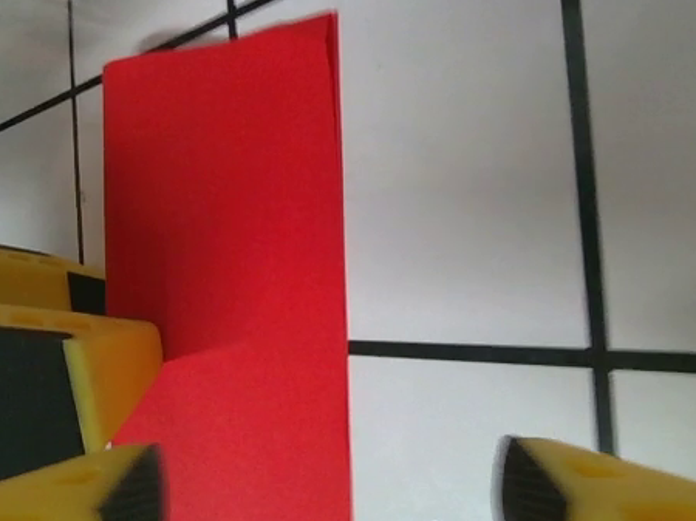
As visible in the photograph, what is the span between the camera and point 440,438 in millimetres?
145

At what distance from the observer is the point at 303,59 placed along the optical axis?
0.541 feet

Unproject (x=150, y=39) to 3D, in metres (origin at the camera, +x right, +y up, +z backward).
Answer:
(-0.070, 0.078, -0.210)

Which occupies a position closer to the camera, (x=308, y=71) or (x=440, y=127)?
(x=440, y=127)

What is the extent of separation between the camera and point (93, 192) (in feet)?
0.781

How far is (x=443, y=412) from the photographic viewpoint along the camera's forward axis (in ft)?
0.472

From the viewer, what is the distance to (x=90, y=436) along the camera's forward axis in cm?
15.8

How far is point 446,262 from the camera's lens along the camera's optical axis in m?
0.142

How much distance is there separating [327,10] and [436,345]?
3.60 inches

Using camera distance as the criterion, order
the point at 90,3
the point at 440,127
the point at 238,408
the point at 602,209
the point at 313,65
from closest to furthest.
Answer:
the point at 602,209, the point at 440,127, the point at 313,65, the point at 238,408, the point at 90,3

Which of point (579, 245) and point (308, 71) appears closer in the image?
point (579, 245)

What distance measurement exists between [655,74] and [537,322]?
0.171ft

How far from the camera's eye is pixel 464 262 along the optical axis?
13.9 centimetres

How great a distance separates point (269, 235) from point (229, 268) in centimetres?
1.8

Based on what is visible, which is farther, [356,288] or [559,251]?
[356,288]

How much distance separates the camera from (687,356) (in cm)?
11.2

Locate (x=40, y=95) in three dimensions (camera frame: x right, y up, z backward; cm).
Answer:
(-13.7, 7.4, -26.4)

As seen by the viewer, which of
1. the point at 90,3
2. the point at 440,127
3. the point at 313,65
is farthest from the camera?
the point at 90,3

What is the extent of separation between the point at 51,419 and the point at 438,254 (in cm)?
10.5

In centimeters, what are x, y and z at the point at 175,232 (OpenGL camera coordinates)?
(-5.6, 0.9, -19.4)

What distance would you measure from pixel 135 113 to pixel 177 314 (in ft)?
0.234

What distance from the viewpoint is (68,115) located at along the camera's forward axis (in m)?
0.248

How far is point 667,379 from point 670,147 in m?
0.042
